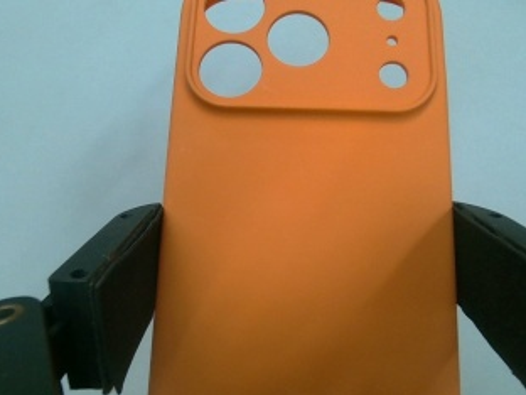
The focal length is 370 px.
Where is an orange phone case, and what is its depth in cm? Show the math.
Pixel: (305, 313)
Endpoints: (164, 202), (450, 202)
Span in the image = 450 − 164 = 286 px
Actual span ≈ 6.7 cm
Depth = focal length × actual span / span in the image = 370 × 6.7 / 286 = 8.7 cm
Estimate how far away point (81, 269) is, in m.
0.06
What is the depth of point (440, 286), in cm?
8.2
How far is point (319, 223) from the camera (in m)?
0.08
